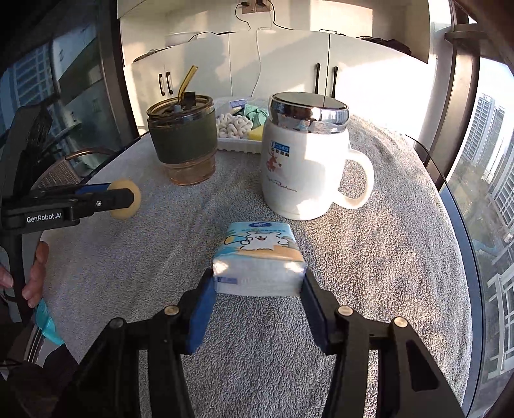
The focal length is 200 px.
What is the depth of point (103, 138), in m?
1.01
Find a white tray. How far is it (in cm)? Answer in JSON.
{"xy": [238, 143], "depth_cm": 29.4}
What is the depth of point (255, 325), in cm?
14.0
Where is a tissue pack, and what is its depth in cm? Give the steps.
Pixel: (259, 257)
Edge pixels: (213, 258), (304, 260)
Size in the image = sqrt((304 - 213)**2 + (260 - 258)**2) = 91 px
Actual size ~ 4.9 cm
Distance = focal length * actual size / size in the image = 200 * 4.9 / 91 = 10.8 cm
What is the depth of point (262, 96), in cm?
66.9
